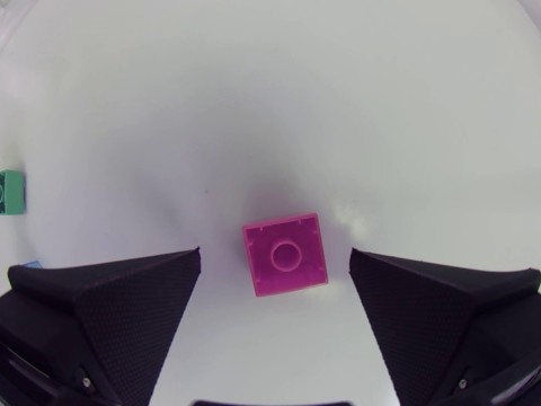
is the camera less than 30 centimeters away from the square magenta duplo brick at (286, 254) yep
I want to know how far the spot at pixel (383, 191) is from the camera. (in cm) roughly 12.6 centimeters
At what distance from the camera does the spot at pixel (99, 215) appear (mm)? roughly 127 millimeters
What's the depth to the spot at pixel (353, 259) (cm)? roughly 10.4 centimeters
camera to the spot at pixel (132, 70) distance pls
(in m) roughly 0.126 meters
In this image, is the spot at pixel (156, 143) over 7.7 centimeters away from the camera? yep
